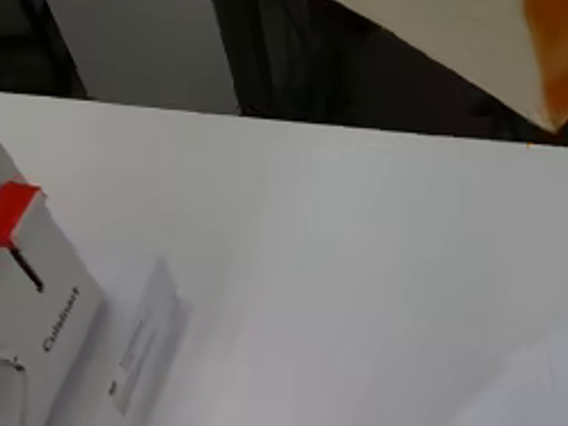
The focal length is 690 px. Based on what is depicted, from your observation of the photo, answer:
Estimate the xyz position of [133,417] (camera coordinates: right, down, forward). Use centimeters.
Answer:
(-10.2, 14.0, 48.5)

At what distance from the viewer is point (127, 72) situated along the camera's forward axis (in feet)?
5.210

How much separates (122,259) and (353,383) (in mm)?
188

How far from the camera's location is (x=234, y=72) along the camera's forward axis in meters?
1.513

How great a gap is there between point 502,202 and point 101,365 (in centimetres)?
32.9

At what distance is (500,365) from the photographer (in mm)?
473

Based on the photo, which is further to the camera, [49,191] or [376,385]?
[49,191]

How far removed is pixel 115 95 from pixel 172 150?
1.057 m

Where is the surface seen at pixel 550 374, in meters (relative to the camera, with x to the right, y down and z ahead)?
(0.178, 0.108, 0.462)

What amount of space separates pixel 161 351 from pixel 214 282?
0.219ft

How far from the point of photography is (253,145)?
2.122ft

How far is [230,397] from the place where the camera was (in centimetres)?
48.8

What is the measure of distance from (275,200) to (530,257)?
8.37 inches

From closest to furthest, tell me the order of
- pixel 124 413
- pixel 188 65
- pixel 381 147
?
1. pixel 124 413
2. pixel 381 147
3. pixel 188 65

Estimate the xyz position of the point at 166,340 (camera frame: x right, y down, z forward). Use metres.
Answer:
(-0.088, 0.095, 0.525)

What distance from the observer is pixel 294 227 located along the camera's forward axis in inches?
22.70

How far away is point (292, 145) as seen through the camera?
63.9 cm

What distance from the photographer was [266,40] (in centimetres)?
147.8

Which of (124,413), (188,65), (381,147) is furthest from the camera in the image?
(188,65)

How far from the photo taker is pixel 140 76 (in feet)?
5.207

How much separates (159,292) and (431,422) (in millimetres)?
214

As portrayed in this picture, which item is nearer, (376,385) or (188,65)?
(376,385)

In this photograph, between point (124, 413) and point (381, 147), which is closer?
point (124, 413)
